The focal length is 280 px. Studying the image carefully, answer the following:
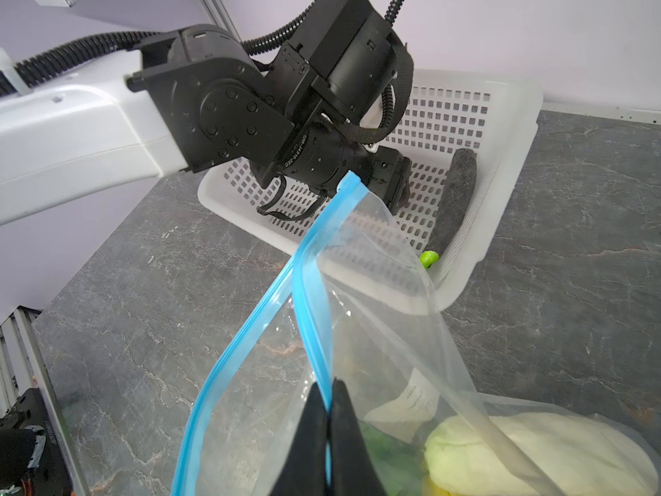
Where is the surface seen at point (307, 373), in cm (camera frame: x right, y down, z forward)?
(-2.7, 13.5, 32.4)

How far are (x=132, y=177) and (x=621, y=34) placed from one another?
50.7 centimetres

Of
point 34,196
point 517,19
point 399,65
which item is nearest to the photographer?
point 34,196

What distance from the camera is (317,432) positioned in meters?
0.071

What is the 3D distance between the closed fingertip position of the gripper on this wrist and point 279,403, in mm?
259

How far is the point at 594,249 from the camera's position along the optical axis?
0.946ft

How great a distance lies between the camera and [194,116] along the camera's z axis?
155 millimetres

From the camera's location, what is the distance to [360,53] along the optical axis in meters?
0.179

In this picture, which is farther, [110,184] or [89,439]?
[89,439]

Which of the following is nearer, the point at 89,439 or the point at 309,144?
the point at 309,144

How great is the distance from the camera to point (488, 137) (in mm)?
329

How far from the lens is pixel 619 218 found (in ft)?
0.961

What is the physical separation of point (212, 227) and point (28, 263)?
1.357 feet

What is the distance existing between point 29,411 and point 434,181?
67.8 centimetres

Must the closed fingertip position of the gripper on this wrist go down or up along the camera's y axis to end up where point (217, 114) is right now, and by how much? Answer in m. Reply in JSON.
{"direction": "up", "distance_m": 0.120}

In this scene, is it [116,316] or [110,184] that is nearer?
[110,184]

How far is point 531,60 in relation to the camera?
0.378 m

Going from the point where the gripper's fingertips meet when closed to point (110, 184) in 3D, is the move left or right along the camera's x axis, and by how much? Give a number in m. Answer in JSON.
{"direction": "left", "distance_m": 0.128}

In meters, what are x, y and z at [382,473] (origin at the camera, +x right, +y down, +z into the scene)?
(0.039, 0.157, 0.214)

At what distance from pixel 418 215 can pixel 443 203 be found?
0.128 ft

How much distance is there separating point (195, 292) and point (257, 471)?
0.811 feet

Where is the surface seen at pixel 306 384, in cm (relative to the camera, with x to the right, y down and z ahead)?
(-2.7, 14.4, 31.9)

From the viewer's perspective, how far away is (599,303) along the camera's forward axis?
0.879 feet

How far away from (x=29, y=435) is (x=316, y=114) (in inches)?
21.52

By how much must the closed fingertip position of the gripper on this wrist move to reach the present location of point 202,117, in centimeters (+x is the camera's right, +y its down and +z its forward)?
(-7.0, -11.7, 5.9)

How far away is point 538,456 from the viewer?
0.174 m

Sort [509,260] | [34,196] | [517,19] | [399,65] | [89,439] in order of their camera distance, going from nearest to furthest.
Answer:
[34,196] < [399,65] < [509,260] < [517,19] < [89,439]
